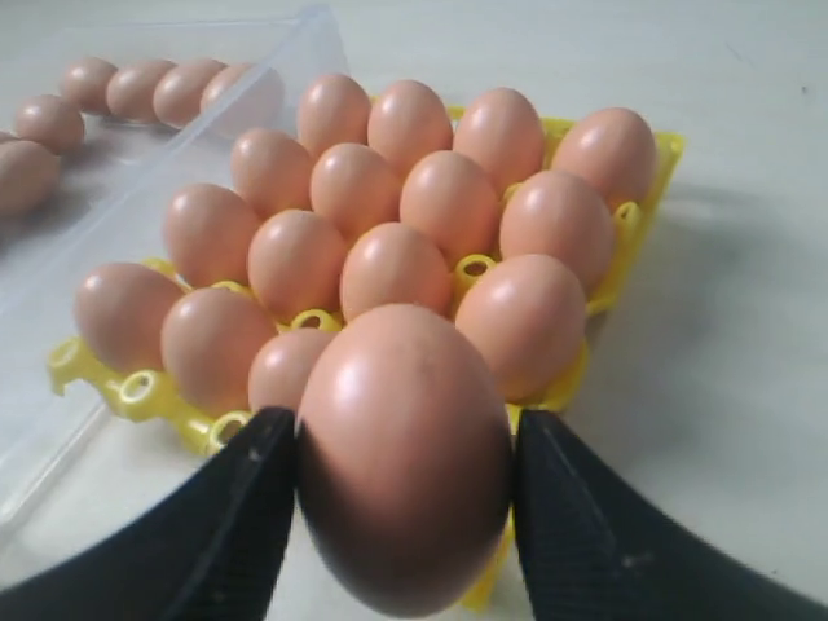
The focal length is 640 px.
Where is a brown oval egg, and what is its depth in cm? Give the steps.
Pixel: (124, 300)
Endpoints: (109, 367), (138, 264)
Span in the image = √((138 - 109)² + (367 - 264)²) = 107 px
Actual span ≈ 4.3 cm
Depth = focal length × actual span / span in the image = 640 × 4.3 / 107 = 25.7 cm
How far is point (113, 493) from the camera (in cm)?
26.9
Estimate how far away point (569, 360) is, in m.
0.218
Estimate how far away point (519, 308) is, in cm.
20.9
